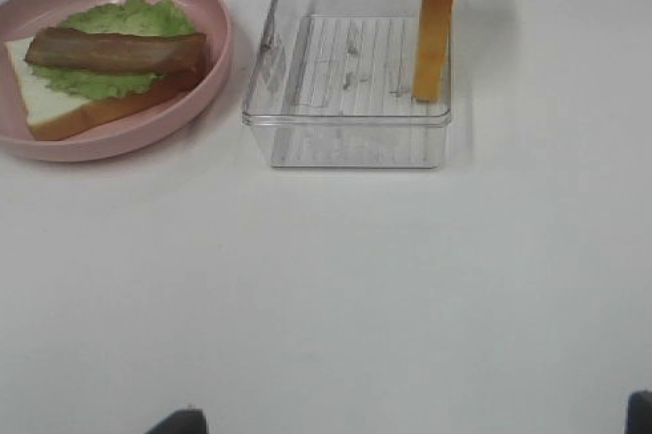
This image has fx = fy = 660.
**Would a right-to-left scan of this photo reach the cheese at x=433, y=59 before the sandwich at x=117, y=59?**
yes

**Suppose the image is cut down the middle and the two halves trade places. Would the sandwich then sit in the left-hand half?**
no

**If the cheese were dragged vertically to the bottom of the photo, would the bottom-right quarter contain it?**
yes

